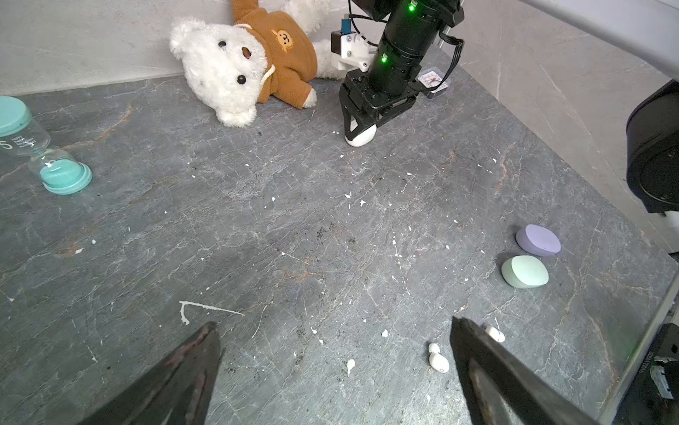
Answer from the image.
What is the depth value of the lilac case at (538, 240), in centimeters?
36.9 centimeters or so.
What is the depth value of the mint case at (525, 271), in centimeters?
33.5 centimeters or so.
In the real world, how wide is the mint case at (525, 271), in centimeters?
Around 4.5 centimeters, I'd say.
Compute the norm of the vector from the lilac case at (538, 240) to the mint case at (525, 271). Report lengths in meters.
Straight line: 0.069 meters.
